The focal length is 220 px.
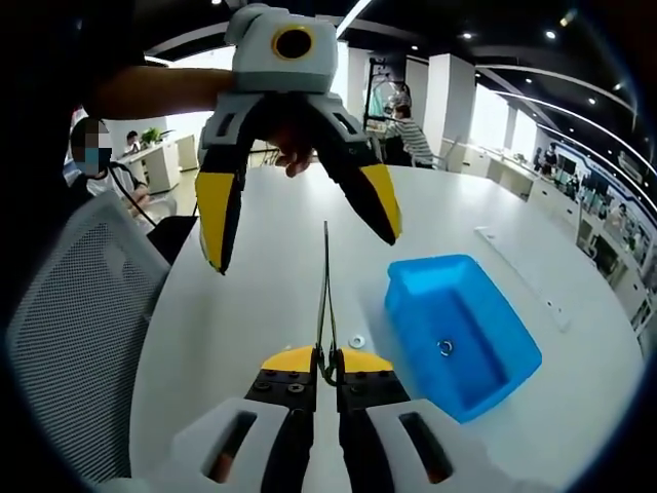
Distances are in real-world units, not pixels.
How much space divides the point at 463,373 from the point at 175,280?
1.197 feet

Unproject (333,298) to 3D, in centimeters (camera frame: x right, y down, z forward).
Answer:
(0.4, 5.4, 24.4)

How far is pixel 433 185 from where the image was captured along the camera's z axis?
0.604m

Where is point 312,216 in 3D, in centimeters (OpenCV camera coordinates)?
(-3.1, -6.5, 39.5)

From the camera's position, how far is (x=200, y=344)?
0.178 m

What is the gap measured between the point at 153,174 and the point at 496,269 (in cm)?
368.1

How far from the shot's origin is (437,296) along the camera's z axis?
0.244m

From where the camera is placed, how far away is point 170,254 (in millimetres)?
585

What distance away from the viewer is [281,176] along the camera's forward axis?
0.581 metres

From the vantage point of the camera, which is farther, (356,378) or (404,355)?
(404,355)

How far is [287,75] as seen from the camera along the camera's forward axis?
0.112 m

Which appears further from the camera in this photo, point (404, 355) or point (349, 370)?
point (404, 355)

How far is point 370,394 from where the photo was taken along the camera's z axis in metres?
0.065

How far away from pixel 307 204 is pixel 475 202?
1.627 feet

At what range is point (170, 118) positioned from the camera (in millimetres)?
2772

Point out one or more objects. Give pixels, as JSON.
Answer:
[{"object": "thin steel tweezers", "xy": [325, 298]}]

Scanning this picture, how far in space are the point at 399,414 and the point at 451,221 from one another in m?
0.453

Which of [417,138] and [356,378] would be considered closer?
[356,378]
